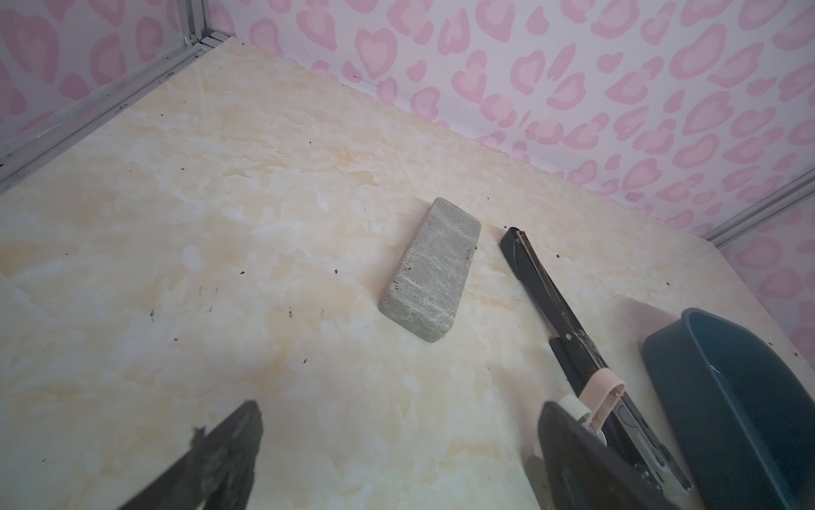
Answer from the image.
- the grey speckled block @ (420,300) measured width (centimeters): 7
